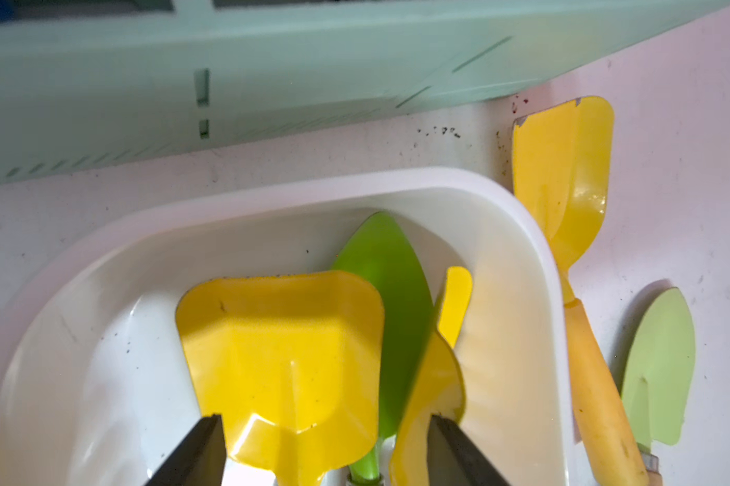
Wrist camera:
The approach-axis offset between the TCP and the chipped yellow shovel at (281, 338) is 1.2 inches.
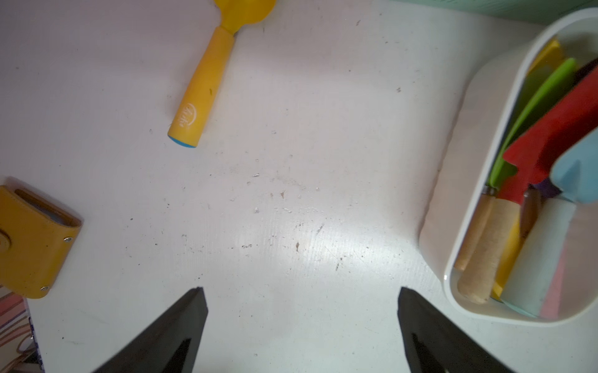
The approach-axis offset between the TCP and the yellow shovel at (241, 12) is 6.4 inches.
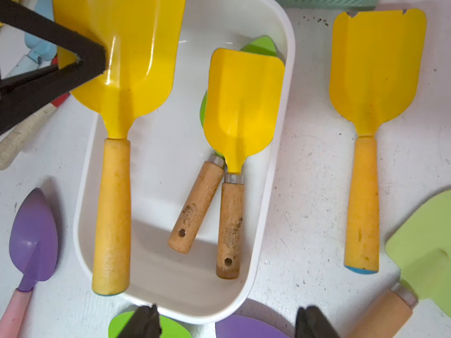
The approach-axis offset between the TCP and the yellow plastic shovel at (378, 40) is 8.1 inches.
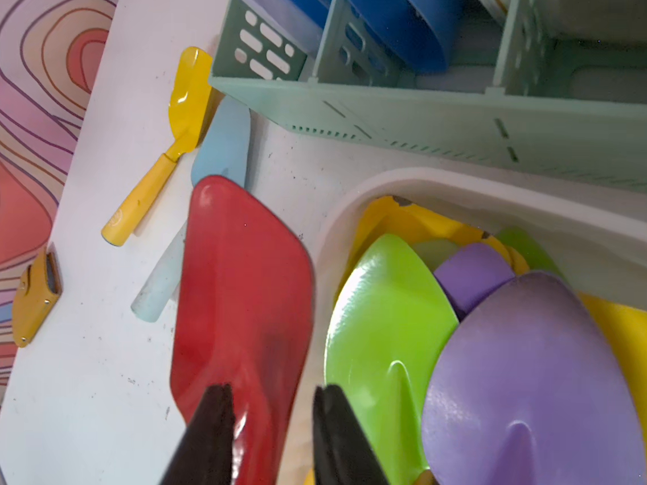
The approach-axis offset between the TCP and the yellow shovel at (190, 97) is 12.0 inches.
